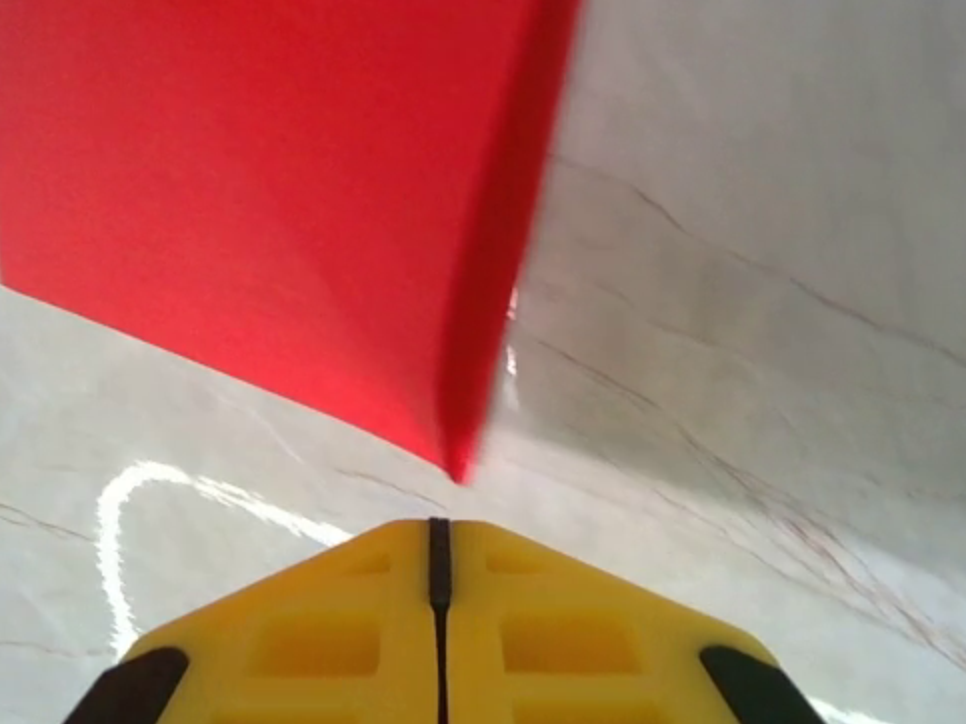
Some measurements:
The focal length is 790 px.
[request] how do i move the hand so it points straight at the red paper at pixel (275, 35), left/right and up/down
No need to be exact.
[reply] 0.02 m to the left / 0.05 m up
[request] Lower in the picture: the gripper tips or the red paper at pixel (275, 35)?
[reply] the gripper tips
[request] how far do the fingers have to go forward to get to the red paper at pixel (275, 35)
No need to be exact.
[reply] 0.04 m
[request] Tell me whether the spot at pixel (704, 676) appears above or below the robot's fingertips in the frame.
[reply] below
